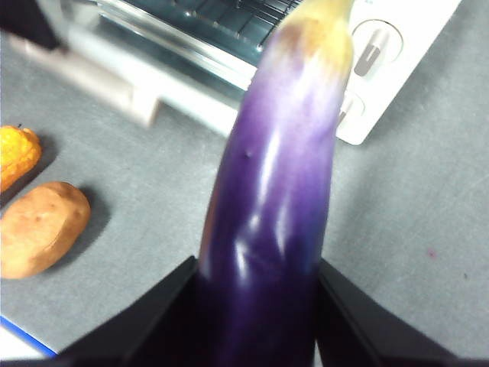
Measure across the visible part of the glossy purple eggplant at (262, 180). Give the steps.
True size ~ 3.0 cm
Opposite edges: (217, 174), (329, 189)
Size in pixels = sqrt((329 - 217)**2 + (189 - 174)**2) = 113 px
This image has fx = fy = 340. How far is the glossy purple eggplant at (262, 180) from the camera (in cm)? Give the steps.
Depth = focal length * true size / size in pixels = 340 * 3.0 / 113 = 9.0 cm
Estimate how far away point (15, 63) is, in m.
0.406
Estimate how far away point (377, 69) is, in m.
0.264
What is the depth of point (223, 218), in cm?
8.5
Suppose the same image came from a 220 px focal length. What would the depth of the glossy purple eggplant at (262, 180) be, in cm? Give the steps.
Depth = focal length * true size / size in pixels = 220 * 3.0 / 113 = 5.8 cm
